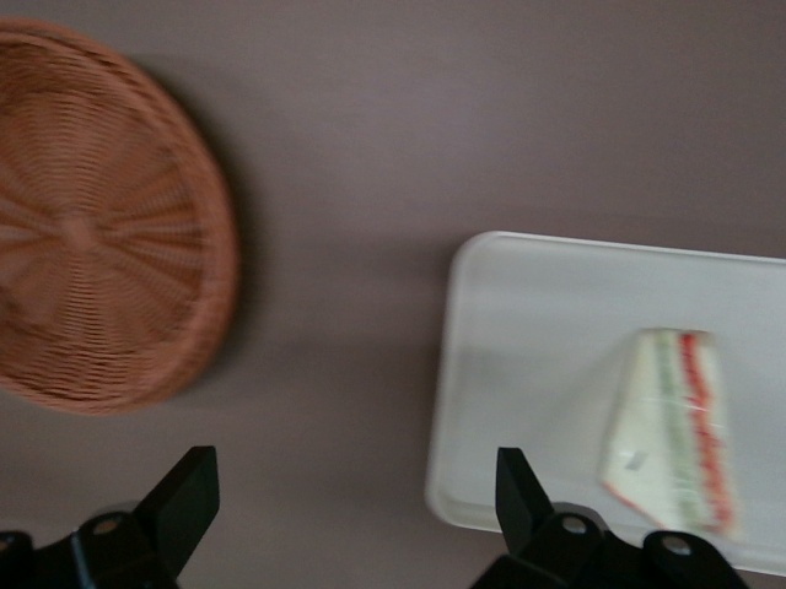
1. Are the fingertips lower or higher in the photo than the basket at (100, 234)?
The fingertips are lower in the photo.
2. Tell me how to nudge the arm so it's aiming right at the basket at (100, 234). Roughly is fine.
230 millimeters left, 68 millimeters up.
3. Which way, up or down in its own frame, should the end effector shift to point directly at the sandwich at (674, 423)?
The gripper should go down.
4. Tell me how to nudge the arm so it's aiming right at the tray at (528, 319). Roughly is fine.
119 millimeters right, 1 millimeter up.
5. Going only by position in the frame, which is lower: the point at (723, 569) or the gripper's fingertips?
In the frame, the point at (723, 569) appears lower than the gripper's fingertips.
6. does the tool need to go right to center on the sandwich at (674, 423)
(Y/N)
Y.
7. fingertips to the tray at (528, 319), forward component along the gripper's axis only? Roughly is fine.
About 219 millimeters.
